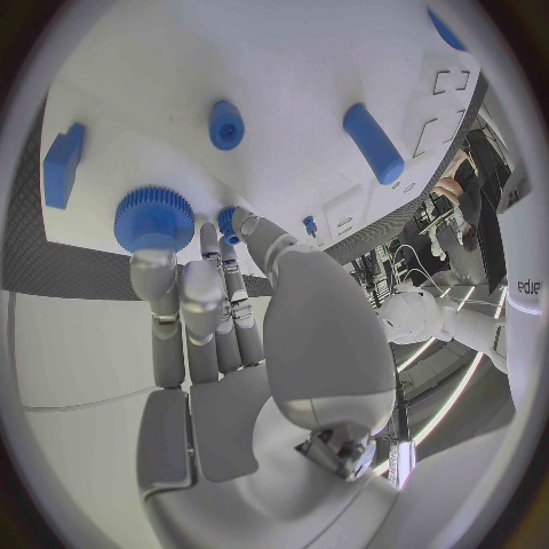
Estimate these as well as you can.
Give the pixel coordinates of a short blue cylinder. Write "can't see it" for anything that's not in the picture.

x=228, y=124

how far apart the spot at pixel x=325, y=196 and the spot at pixel x=193, y=195
Use inches. Number only.

5.0

Find a blue gear and give the pixel. Write "can't see it" for anything that's not in the picture.

x=153, y=216

What's the distance to the blue peg located at x=374, y=141 from the camera position, in inches? Number only. Write "can't see it" for anything that's not in the picture.

2.2

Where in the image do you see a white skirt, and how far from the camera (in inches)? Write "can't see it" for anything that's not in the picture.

can't see it

